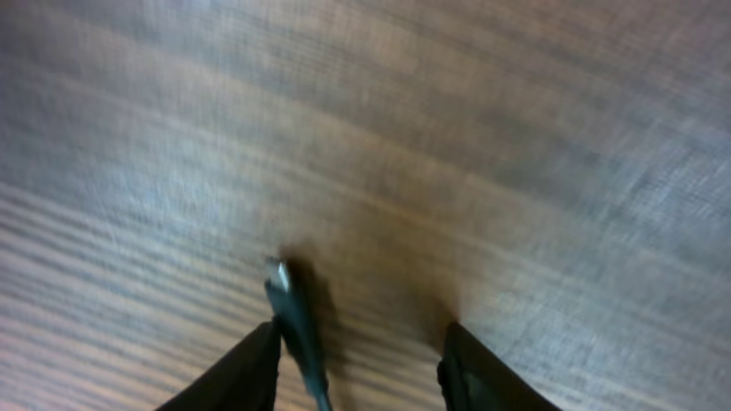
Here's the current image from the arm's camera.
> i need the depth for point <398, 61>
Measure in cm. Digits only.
7.2
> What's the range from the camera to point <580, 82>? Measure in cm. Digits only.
6.9
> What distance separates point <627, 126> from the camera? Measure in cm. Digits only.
7.1
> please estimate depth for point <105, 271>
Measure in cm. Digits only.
10.3
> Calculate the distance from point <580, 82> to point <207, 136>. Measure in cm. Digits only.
7.8
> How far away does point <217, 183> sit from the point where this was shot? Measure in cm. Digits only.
8.8
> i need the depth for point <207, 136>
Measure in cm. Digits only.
8.3
